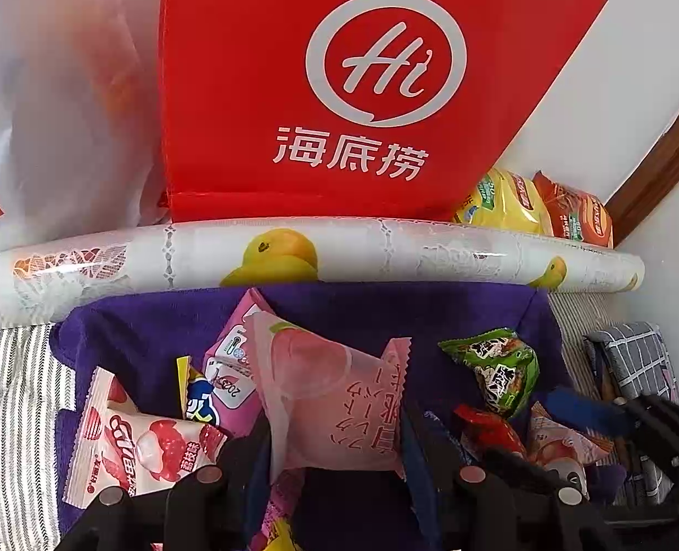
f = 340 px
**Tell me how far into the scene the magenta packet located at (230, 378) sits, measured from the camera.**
123mm

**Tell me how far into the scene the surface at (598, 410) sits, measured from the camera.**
137mm

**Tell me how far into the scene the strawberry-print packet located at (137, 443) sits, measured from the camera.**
99mm

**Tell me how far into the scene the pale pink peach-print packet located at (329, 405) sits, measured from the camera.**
99mm

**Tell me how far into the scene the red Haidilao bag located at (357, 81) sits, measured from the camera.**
155mm

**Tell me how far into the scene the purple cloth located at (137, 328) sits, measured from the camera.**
160mm

